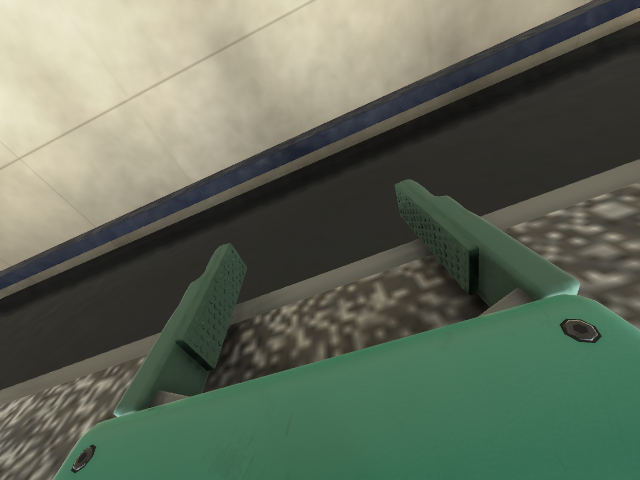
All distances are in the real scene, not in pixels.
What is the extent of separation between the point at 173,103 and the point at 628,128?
1.027 meters

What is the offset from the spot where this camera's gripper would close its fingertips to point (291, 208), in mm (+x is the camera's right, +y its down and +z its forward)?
(-70, -75, 456)

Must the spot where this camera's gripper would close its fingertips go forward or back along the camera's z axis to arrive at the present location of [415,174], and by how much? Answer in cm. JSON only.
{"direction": "forward", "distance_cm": 34.5}

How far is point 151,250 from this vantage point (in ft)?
2.543

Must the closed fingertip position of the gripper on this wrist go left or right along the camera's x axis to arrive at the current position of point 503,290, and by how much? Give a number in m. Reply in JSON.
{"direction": "right", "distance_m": 0.058}

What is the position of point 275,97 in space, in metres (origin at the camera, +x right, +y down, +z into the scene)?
(-0.141, -0.453, 0.741)

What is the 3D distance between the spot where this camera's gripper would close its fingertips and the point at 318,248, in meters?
0.269

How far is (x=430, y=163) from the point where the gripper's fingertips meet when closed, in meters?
0.460

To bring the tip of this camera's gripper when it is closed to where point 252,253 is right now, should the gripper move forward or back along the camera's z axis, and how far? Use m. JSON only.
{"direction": "forward", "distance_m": 0.346}

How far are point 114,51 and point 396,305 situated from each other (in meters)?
0.989

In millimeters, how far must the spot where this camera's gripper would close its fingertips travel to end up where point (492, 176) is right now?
386

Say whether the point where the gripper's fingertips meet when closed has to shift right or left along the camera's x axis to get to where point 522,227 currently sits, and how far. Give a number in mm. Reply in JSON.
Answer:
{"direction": "right", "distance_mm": 94}

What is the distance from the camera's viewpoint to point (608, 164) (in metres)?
0.310

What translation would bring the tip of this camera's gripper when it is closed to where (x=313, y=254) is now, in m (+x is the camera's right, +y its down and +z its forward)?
(-0.008, 0.032, 0.259)

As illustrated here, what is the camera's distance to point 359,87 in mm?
746

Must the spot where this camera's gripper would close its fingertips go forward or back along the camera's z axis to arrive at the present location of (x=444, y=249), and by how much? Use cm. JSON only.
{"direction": "back", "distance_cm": 5.2}

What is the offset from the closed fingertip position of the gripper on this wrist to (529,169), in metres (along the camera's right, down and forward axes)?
(0.329, -0.103, 0.217)

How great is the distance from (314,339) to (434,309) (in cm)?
5.0

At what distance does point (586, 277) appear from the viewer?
0.079 meters

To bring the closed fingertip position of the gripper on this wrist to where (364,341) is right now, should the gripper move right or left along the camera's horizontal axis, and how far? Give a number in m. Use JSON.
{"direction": "right", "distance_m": 0.020}
